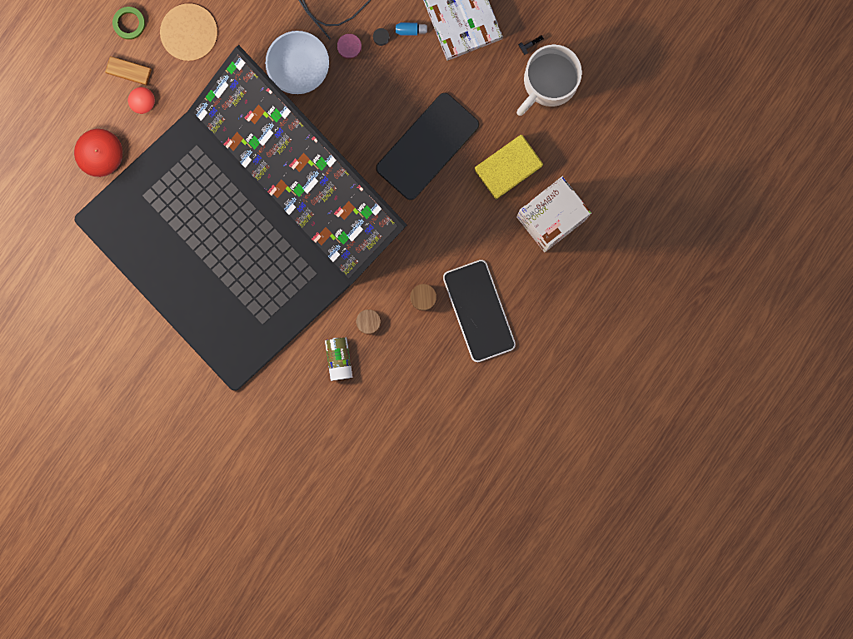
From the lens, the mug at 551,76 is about 17.6 ft away.
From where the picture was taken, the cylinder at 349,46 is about 17.6 ft away.
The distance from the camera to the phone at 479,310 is 17.6 ft.
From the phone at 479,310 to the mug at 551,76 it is 1.2 ft.
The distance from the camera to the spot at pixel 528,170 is 17.5 ft.
